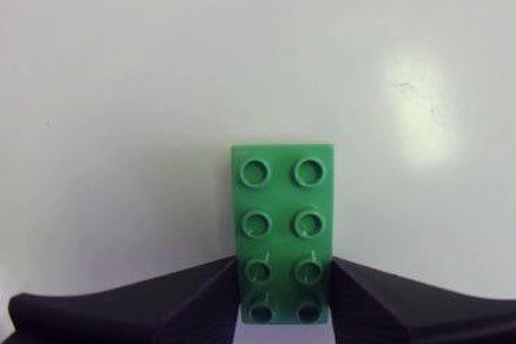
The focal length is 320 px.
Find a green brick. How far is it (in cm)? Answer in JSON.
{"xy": [283, 174], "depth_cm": 10.4}
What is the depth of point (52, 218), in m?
0.132
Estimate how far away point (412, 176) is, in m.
0.118
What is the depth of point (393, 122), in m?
0.118
